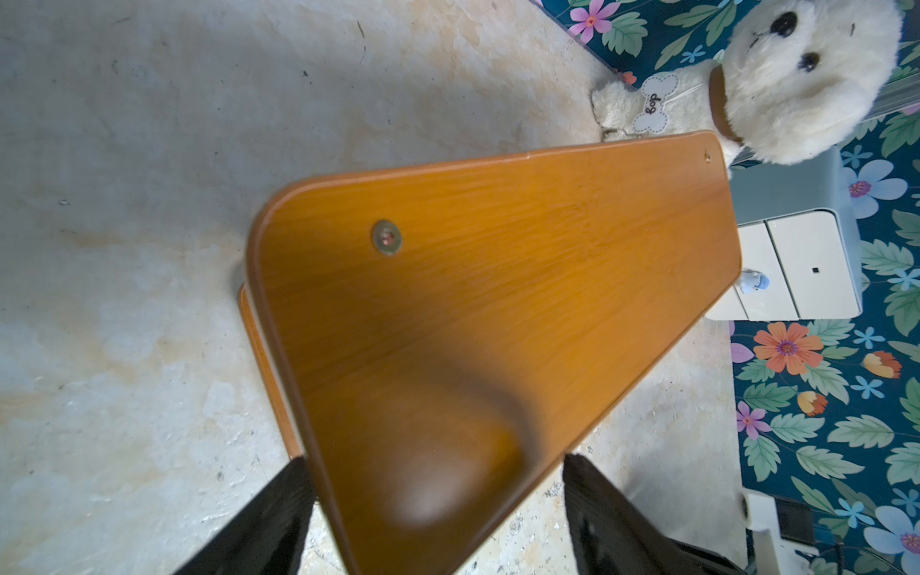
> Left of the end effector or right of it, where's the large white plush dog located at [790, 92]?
right
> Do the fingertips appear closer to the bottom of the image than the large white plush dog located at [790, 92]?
yes
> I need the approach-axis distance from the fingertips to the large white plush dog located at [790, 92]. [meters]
0.258 m
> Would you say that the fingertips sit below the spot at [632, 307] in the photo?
yes
